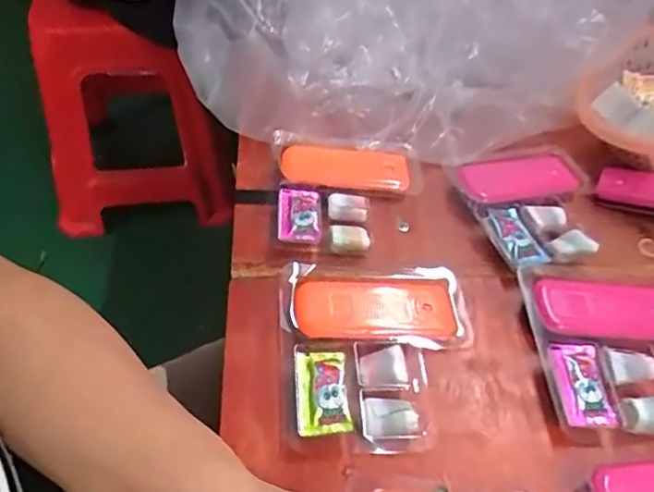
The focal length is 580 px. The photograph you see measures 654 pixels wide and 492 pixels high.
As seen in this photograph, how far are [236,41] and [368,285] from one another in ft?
0.96

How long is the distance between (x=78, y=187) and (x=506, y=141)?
0.94m

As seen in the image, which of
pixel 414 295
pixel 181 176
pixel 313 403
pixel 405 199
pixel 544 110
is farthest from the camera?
pixel 181 176

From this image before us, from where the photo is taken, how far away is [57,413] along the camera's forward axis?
24.9cm

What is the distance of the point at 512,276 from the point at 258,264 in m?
0.19

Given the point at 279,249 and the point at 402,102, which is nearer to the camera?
the point at 279,249

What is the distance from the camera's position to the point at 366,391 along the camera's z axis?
13.74 inches

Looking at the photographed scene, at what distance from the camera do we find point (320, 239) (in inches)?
16.88

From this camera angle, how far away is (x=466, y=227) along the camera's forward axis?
452 mm

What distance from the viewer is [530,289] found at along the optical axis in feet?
1.36

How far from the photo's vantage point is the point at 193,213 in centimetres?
125.5

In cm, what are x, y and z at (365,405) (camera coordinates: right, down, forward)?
(2.3, 9.5, 34.4)

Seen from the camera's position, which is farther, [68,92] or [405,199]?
[68,92]

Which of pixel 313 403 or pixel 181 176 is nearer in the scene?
pixel 313 403

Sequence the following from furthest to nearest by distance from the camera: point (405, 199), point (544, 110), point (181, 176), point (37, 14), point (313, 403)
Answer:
point (181, 176) > point (37, 14) > point (544, 110) > point (405, 199) > point (313, 403)

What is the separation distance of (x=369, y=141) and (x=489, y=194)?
0.354 ft

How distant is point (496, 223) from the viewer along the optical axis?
43.4cm

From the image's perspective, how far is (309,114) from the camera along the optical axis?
0.49m

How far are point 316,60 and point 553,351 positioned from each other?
0.982 ft

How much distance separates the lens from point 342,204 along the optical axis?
1.457ft

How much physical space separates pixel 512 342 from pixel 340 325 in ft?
0.39

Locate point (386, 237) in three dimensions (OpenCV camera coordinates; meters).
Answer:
(0.046, -0.007, 0.451)

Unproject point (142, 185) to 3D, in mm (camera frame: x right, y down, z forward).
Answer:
(-385, -127, 1212)
